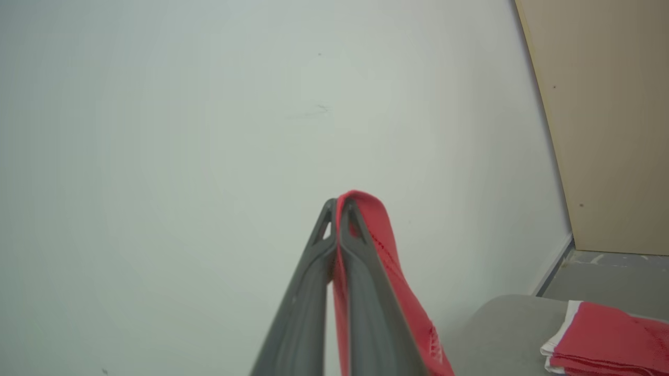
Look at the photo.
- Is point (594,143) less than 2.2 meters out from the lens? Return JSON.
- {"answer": true}
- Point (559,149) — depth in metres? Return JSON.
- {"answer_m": 1.015}
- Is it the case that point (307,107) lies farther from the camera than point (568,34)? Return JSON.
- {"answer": false}
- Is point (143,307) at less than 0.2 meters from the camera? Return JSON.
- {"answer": false}
